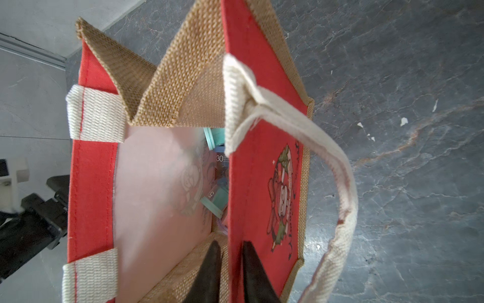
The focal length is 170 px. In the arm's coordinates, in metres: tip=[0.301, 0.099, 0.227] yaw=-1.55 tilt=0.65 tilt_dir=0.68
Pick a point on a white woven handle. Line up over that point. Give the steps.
White woven handle: at (252, 103)
Spot straight below the gripper: (235, 248)
Error right in the picture ≈ 0.018 m
Error up in the picture ≈ 0.068 m
Picture right, in the arm's axes = (cos(yaw), sin(yaw)) = (cos(-1.55), sin(-1.55)) = (0.021, -1.000)
Picture up, in the arm's axes = (-sin(yaw), cos(yaw)) = (1.000, 0.021)
Move = error right × picture right + error up × picture up = 0.018 × (0.021, -1.000) + 0.068 × (1.000, 0.021) = (0.068, -0.017) m
New position = tip + move = (0.301, 0.099) + (0.068, -0.017) = (0.369, 0.082) m
Length of the move = √(0.068² + (-0.017)²) = 0.070 m
Already lined up (within 0.02 m)? 0.070 ≥ 0.02, so no
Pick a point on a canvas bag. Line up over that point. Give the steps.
Canvas bag: at (205, 87)
Spot straight below the gripper: (235, 248)
Error right in the picture ≈ -0.017 m
Error up in the picture ≈ 0.086 m
Picture right, in the arm's axes = (cos(yaw), sin(yaw)) = (cos(-1.55), sin(-1.55)) = (0.021, -1.000)
Picture up, in the arm's axes = (-sin(yaw), cos(yaw)) = (1.000, 0.021)
Move = error right × picture right + error up × picture up = -0.017 × (0.021, -1.000) + 0.086 × (1.000, 0.021) = (0.086, 0.019) m
New position = tip + move = (0.301, 0.099) + (0.086, 0.019) = (0.387, 0.118) m
Length of the move = √(0.086² + 0.019²) = 0.088 m
Already lined up (within 0.02 m)? 0.088 ≥ 0.02, so no
